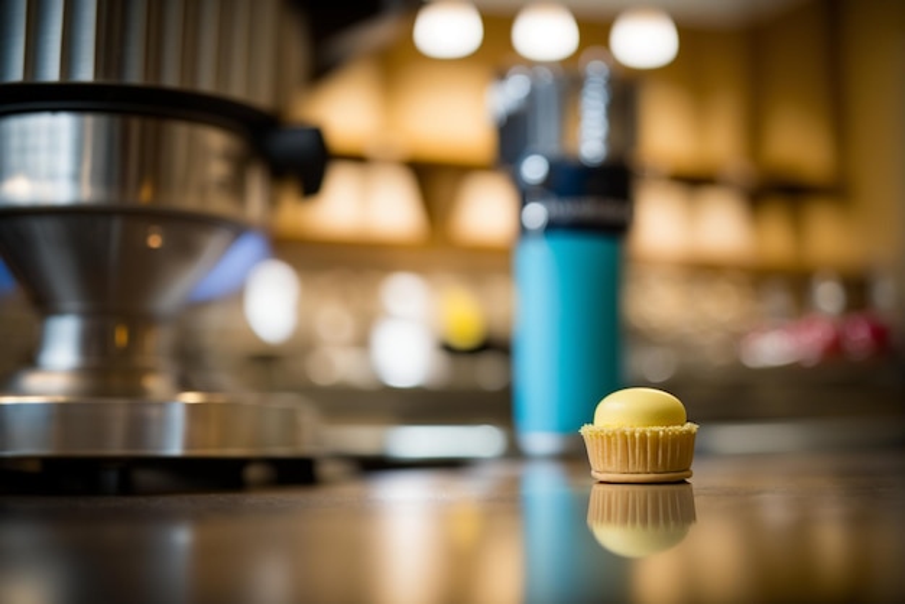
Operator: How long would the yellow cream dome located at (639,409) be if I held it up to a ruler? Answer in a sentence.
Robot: At its longest, the yellow cream dome located at (639,409) measures roughly 3.8 cm.
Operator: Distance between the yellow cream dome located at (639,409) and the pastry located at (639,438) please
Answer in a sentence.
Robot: From the yellow cream dome located at (639,409) to the pastry located at (639,438) it is 1.3 cm.
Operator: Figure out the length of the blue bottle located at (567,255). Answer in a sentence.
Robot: The physical length of the blue bottle located at (567,255) comes to roughly 26.7 cm.
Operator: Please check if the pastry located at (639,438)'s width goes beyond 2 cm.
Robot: yes
